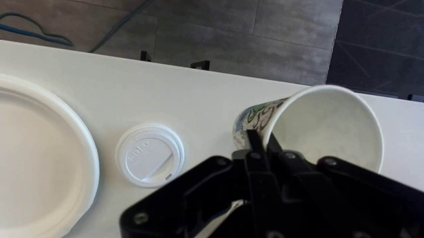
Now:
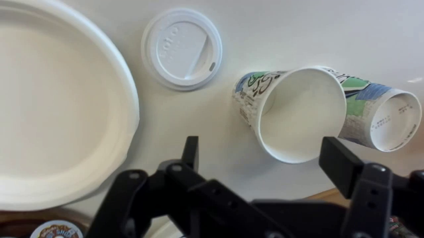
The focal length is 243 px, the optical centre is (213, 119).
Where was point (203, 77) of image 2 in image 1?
[158, 183]
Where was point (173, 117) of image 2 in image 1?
[124, 205]
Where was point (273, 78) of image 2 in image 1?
moved
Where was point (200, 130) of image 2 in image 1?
hidden
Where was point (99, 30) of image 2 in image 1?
[85, 130]
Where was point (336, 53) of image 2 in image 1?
hidden
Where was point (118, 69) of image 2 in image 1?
[89, 161]
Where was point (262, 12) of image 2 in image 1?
[224, 142]
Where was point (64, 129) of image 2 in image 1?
[25, 193]
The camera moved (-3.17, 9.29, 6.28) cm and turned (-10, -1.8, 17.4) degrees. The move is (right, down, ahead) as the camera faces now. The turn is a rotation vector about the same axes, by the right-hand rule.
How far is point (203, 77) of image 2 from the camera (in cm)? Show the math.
Same point in image 1: (158, 183)
Lens distortion: small
Without the rotation = (158, 183) rotated by (10, 1.8, -17.4) degrees = (182, 151)
Parallax in y = 151 - 77 = 74 px
Pixels from centre = 151 - 119 = 32 px
Depth = (focal length * move down - pixels from centre * move ahead) / parallax = (243 * 9.29 - 32 * 6.28) / 74 = (2257.47 - 200.96) / 74 = 2056.51 / 74 = 27.8 cm
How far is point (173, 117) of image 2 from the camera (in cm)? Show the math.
Same point in image 1: (124, 205)
Lens distortion: small
Without the rotation = (124, 205) rotated by (10, 1.8, -17.4) degrees = (159, 179)
Parallax in y = 179 - 117 = 62 px
Pixels from centre = 179 - 119 = 60 px
Depth = (focal length * move down - pixels from centre * move ahead) / parallax = (243 * 9.29 - 60 * 6.28) / 62 = (2257.47 - 376.8) / 62 = 1880.67 / 62 = 30.3 cm
